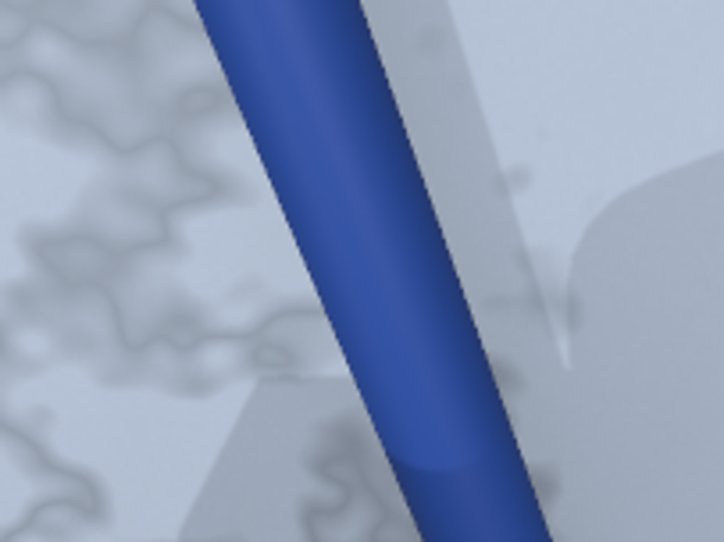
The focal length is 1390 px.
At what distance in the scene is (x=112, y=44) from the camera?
0.398 ft

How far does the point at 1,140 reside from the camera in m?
0.127

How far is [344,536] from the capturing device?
0.145 meters

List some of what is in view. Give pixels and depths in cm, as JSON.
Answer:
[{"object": "marker", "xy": [365, 229], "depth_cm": 11.3}]

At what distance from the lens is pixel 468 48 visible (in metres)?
0.117
